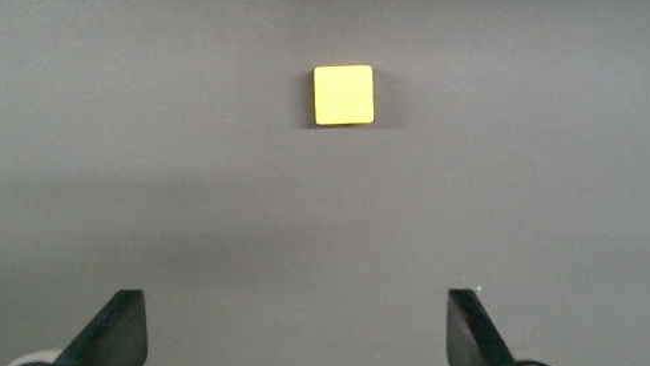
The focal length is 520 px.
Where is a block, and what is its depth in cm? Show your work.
Pixel: (344, 96)
Endpoints: (343, 65), (345, 124)
Size in pixels = √((345 − 343)² + (124 − 65)²) = 59 px
Physical size ≈ 5.1 cm
Depth = focal length × physical size / size in pixels = 520 × 5.1 / 59 = 44.9 cm
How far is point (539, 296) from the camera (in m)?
0.521
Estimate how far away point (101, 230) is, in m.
0.519
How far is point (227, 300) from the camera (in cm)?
52.6
